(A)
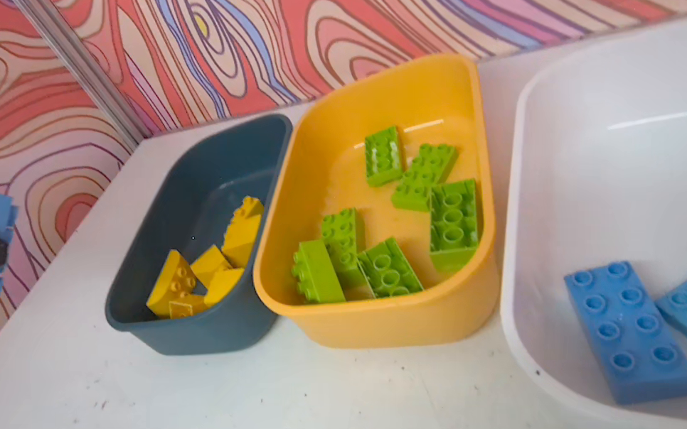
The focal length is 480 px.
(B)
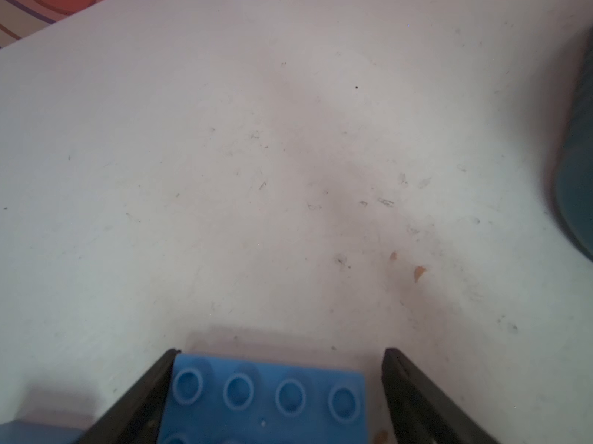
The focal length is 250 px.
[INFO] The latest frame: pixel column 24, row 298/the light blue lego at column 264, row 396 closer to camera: light blue lego at column 264, row 396
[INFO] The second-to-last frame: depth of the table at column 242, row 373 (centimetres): 38
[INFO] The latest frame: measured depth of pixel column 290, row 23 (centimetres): 19
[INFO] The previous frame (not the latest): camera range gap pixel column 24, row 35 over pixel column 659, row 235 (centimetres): 35
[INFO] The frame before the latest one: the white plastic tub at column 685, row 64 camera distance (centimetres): 36
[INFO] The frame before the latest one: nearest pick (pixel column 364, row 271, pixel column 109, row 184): pixel column 364, row 271
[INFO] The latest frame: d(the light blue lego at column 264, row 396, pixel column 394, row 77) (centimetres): 18
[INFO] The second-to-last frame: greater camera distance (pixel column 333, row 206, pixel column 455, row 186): pixel column 333, row 206
